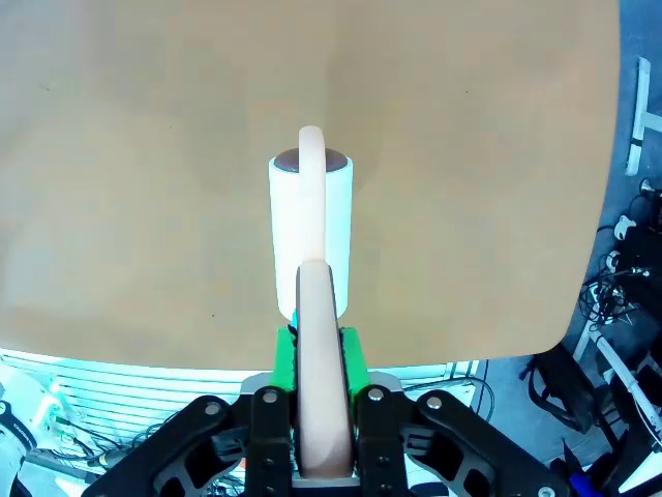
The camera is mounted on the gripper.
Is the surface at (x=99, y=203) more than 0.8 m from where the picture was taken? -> No
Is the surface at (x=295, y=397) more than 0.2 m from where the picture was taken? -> No
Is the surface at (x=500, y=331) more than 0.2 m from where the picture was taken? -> Yes
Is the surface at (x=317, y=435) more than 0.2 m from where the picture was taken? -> No
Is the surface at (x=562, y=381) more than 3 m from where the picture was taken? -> No
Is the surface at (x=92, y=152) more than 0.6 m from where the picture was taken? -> No
